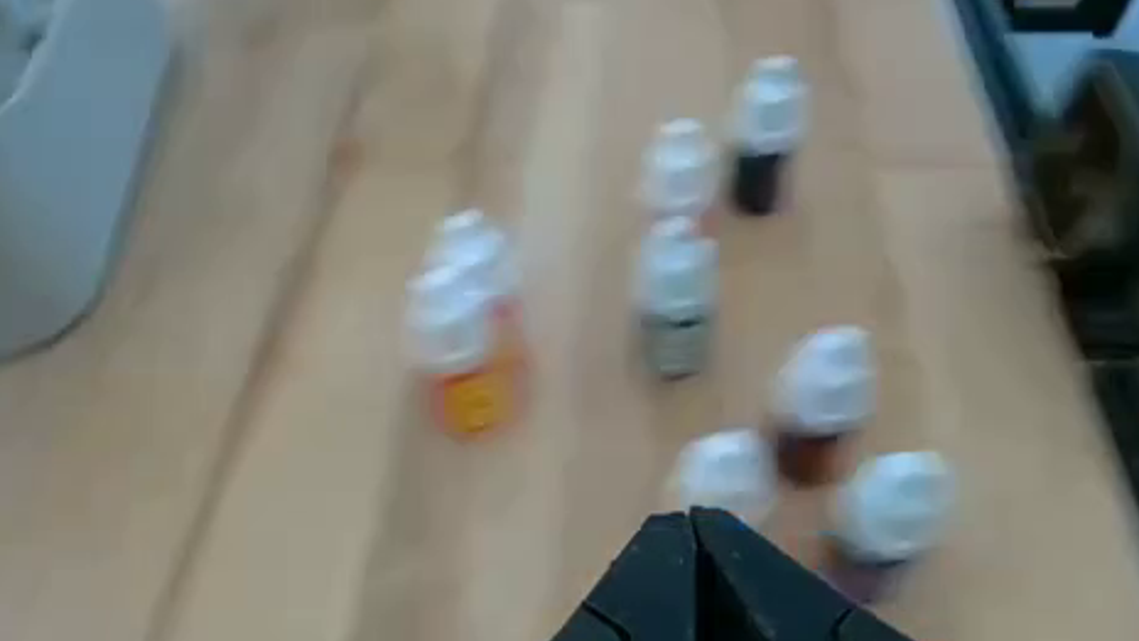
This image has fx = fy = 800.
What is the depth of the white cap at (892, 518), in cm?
16.6
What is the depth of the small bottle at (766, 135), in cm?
24.2
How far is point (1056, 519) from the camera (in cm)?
20.0
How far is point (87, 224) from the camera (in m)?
0.241
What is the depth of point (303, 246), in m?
0.259
